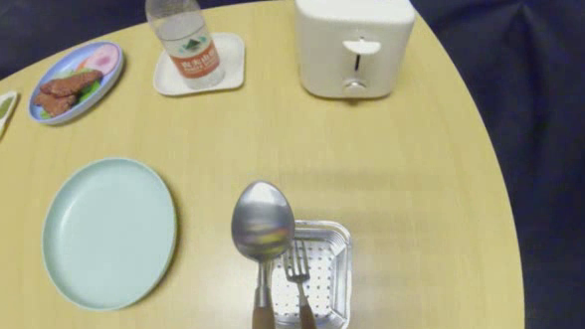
> Which is nearer to the camera, would you say: the steel spoon near 263,223 or the spot at pixel 137,46?
The steel spoon near 263,223
> Which is nearer to the camera, would you say: the spot at pixel 370,298 or the pale green plate near 109,233?
The spot at pixel 370,298
> What's nearer the camera in this picture, the spot at pixel 450,320 or the spot at pixel 357,133?
The spot at pixel 450,320
